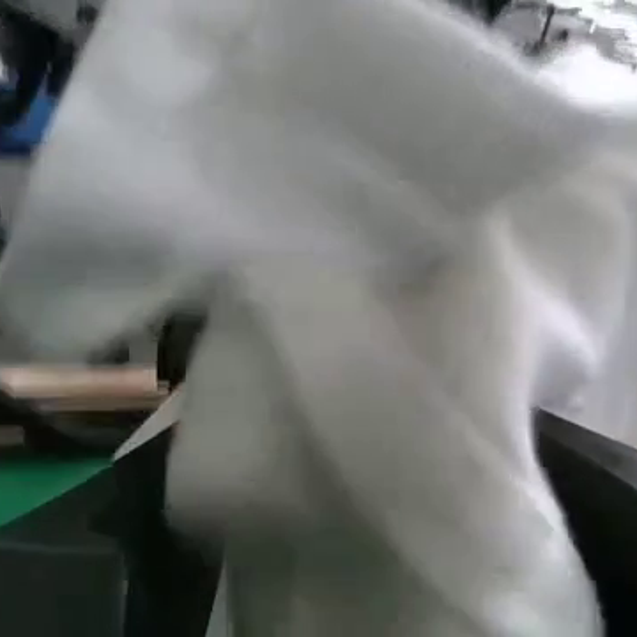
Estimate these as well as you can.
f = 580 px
Q: TCP to the towel seen at x=365, y=266, side/vertical/depth components? Roughly is fine.
A: left: 0 cm; up: 3 cm; back: 1 cm
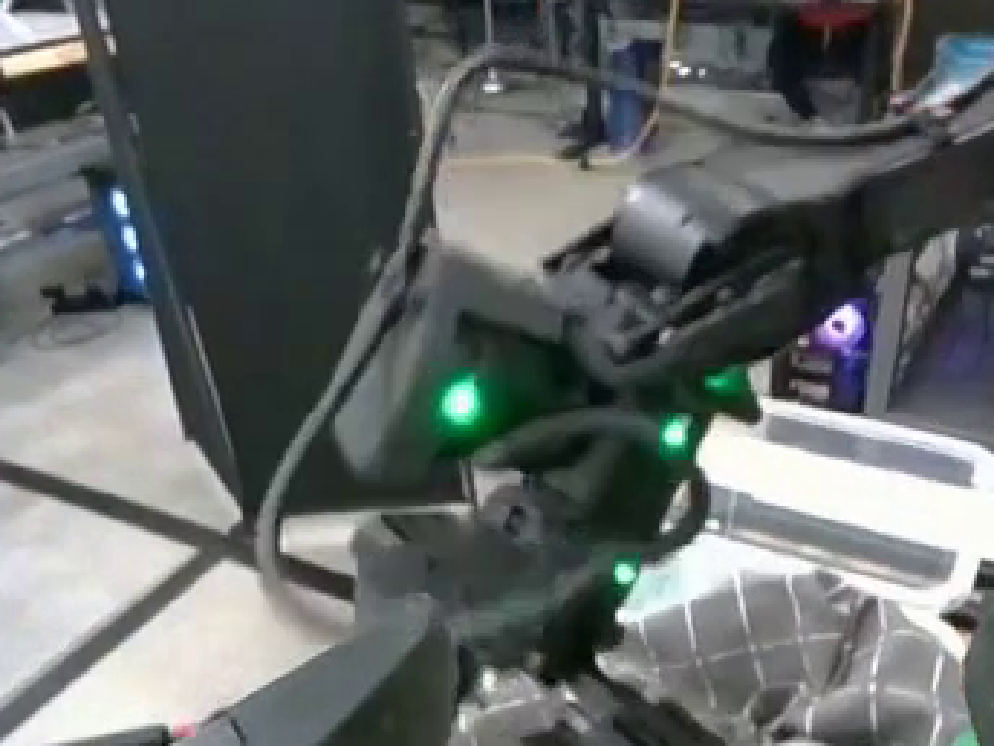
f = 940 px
Q: TCP to the towel seen at x=801, y=675, side/vertical/depth components? Roughly is fine.
A: right: 9 cm; down: 23 cm; forward: 37 cm
